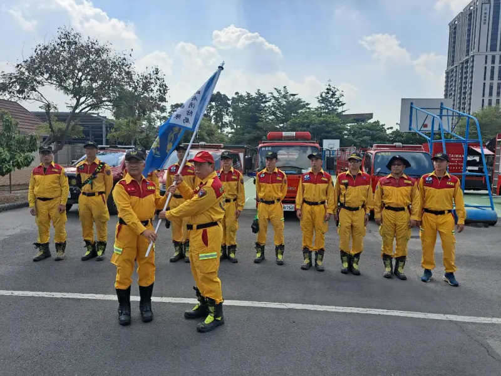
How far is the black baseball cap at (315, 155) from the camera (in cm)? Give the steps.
Edges: (307, 155), (322, 156)
Actual size ≈ 24.3 cm
Size in the image = √((322 - 307)² + (156 - 155)²) = 15 px
Focal length ≈ 370 px
Distance from the camera = focal length × actual size / size in the image = 370 × 24.3 / 15 = 599.4 cm
